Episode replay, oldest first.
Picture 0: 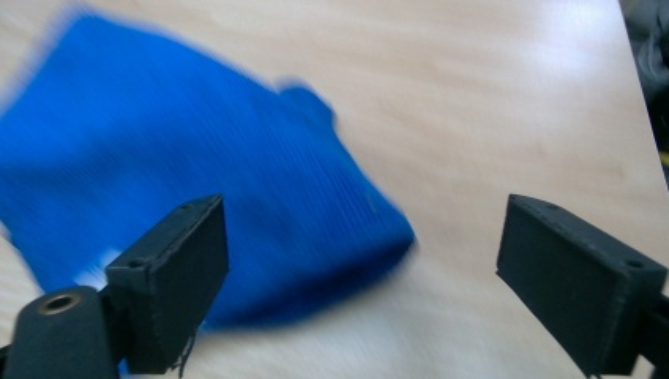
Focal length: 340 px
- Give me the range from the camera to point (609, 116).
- 7.7 in or so.
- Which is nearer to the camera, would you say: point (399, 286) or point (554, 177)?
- The nearer one is point (399, 286).
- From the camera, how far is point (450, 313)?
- The camera is 5.2 in from point (450, 313).
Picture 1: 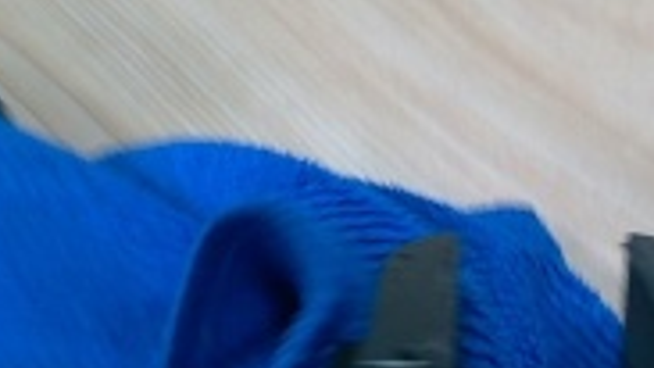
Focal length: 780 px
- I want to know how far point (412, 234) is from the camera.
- 4.8 in, roughly.
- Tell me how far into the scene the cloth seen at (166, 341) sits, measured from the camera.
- That's 5.2 in.
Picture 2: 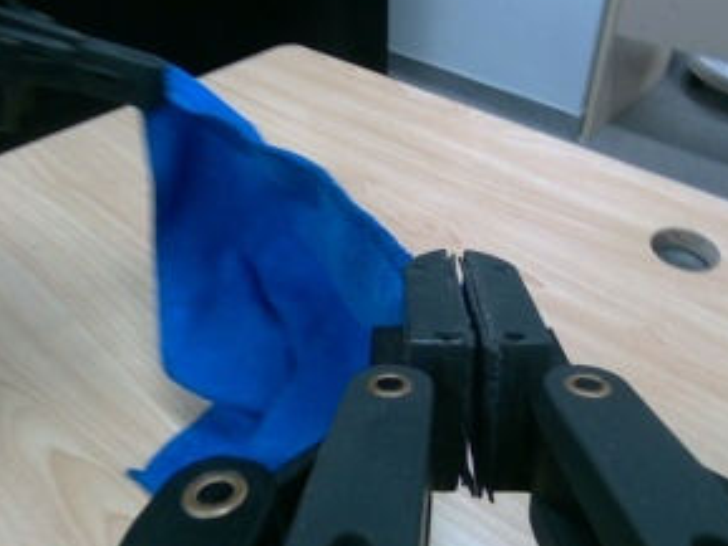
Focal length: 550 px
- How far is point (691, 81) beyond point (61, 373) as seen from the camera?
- Looks like 57.9 in.
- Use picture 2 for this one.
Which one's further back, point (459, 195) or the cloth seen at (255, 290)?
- Point (459, 195) is further away.
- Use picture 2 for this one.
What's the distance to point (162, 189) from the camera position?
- It's about 12.0 in away.
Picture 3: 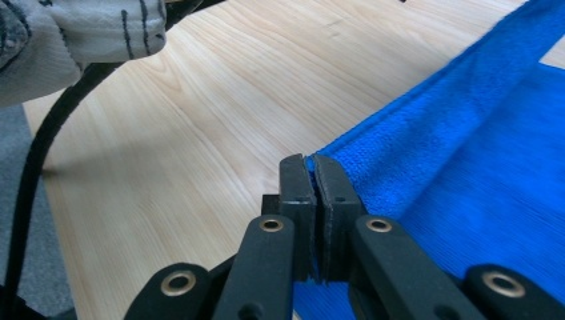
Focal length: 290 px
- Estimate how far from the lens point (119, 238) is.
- Close to 7.2 in.
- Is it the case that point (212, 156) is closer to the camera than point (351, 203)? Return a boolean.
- False
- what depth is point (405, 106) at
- That's 6.9 in.
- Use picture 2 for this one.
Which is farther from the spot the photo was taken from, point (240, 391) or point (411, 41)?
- My answer is point (411, 41).
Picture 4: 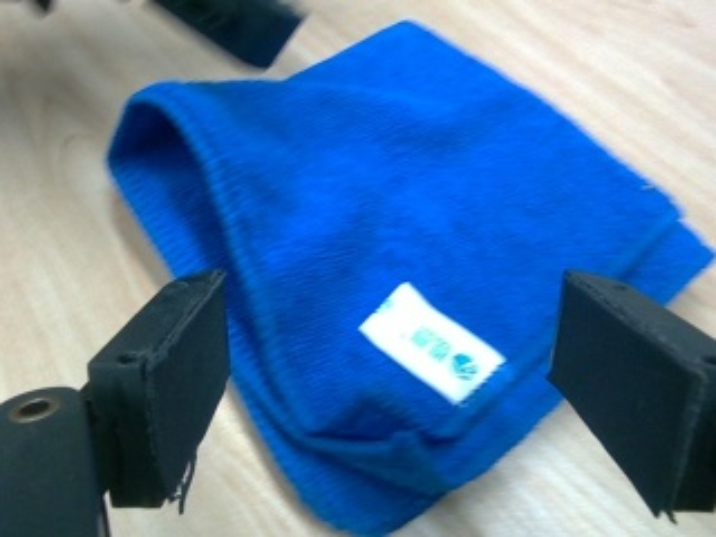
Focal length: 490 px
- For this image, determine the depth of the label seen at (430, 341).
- Looks like 5.4 in.
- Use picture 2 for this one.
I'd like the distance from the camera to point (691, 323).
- Estimated at 13.5 in.
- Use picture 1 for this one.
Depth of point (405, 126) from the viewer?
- Somewhere near 7.5 in.
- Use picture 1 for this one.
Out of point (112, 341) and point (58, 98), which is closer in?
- Point (112, 341) is the nearer one.
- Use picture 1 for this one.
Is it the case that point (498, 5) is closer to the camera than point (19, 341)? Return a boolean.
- False
